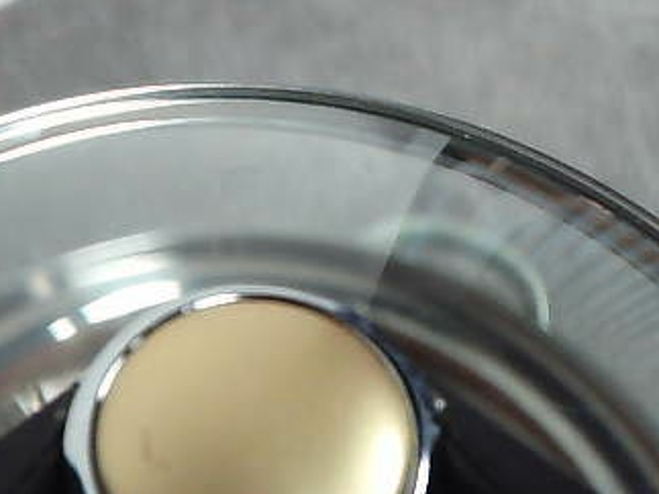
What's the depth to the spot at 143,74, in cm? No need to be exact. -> Somewhere near 57 centimeters.
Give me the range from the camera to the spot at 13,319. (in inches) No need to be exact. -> It's about 7 inches away.
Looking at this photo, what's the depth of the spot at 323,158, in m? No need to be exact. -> Looks like 0.21 meters.
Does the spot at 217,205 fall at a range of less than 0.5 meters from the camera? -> Yes.
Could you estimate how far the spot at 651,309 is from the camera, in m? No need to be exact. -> Its depth is about 0.18 meters.
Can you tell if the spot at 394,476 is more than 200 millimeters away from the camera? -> No.
